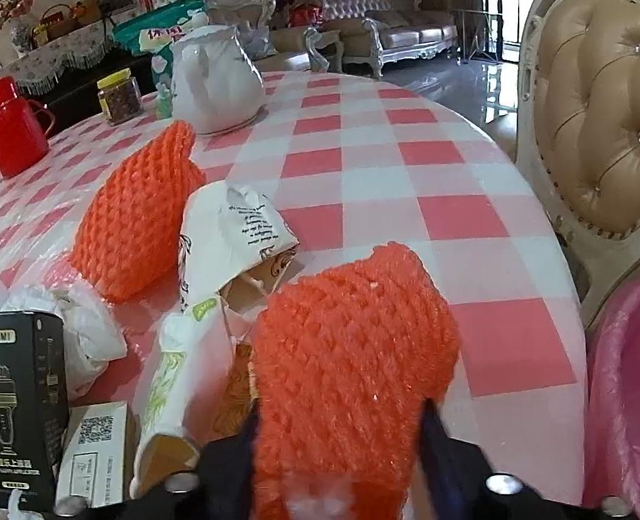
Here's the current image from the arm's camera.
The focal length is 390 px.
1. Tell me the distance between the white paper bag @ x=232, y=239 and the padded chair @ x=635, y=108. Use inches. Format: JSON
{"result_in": 18.7}
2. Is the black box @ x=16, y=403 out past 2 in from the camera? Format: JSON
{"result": true}
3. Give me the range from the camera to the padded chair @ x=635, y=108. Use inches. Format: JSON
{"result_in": 12.8}
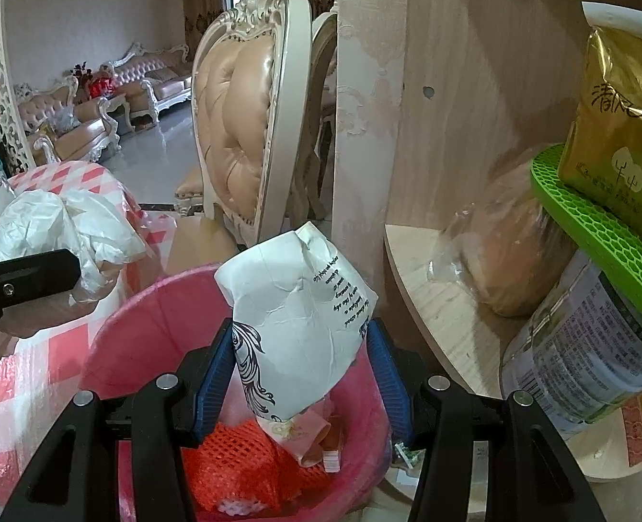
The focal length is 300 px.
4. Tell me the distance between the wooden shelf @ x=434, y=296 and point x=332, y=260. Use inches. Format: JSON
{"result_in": 5.5}
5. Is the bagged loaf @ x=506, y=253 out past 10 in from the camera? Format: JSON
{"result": false}
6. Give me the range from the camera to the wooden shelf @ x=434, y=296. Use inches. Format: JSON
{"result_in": 8.7}
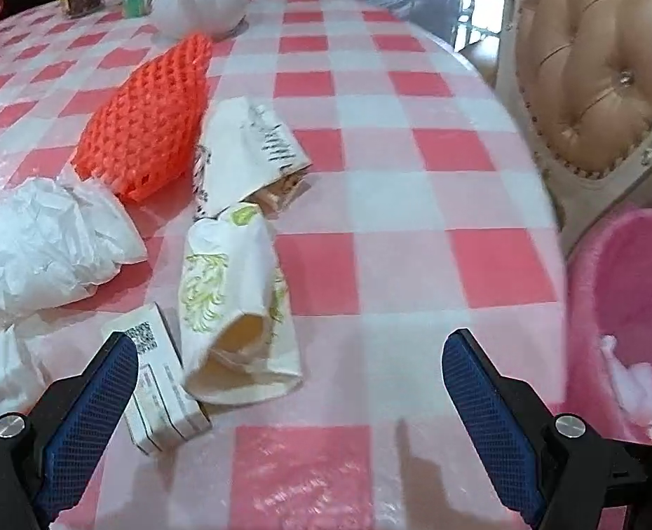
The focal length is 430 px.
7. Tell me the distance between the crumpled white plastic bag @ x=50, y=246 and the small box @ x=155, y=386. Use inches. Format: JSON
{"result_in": 3.3}
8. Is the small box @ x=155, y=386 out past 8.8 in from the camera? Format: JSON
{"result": false}
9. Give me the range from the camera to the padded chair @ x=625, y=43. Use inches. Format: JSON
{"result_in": 14.9}
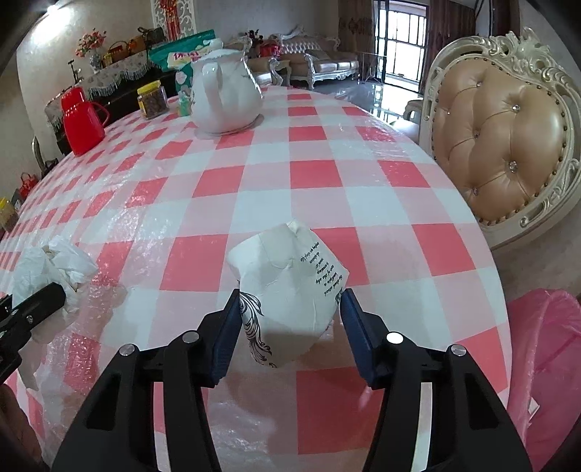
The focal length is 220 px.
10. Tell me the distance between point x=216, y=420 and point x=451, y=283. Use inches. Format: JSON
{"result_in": 7.8}
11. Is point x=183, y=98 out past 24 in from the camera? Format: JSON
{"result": false}
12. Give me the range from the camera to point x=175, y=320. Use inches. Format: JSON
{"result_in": 5.6}
